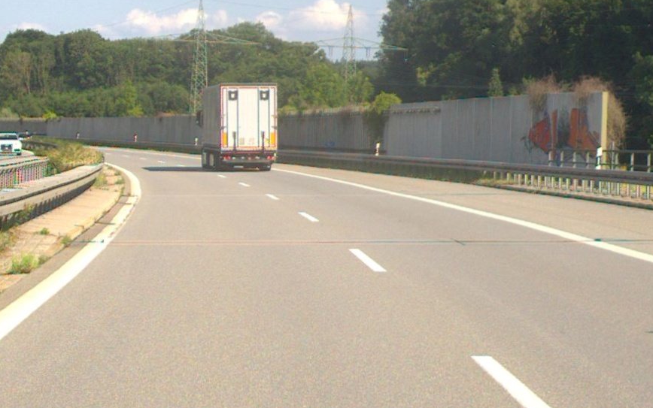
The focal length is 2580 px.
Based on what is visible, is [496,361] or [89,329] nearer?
[496,361]

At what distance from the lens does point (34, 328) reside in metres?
20.6

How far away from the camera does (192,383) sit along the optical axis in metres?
16.0

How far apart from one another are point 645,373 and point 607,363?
2.42 ft

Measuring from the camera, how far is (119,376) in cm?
1647

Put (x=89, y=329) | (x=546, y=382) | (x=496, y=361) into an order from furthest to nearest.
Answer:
1. (x=89, y=329)
2. (x=496, y=361)
3. (x=546, y=382)

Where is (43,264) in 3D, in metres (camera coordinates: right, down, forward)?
(-3.29, 0.70, 29.91)

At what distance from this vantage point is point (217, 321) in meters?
21.6

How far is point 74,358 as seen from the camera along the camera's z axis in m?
17.9

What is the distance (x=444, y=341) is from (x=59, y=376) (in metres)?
3.90

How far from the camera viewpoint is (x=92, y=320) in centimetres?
2159

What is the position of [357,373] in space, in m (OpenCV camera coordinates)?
(0.20, 1.09, 16.70)

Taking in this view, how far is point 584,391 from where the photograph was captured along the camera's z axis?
1557cm

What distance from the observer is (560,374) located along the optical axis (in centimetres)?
1685

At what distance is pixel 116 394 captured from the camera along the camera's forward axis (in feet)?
50.2

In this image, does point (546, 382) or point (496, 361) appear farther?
point (496, 361)

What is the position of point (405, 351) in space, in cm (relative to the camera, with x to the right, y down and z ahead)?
(57, 105, 1852)

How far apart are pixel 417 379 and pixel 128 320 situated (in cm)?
559

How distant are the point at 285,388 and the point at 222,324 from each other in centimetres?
504

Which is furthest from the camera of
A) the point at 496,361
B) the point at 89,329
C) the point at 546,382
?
the point at 89,329

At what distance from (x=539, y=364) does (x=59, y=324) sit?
186 inches

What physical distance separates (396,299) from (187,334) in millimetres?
4985
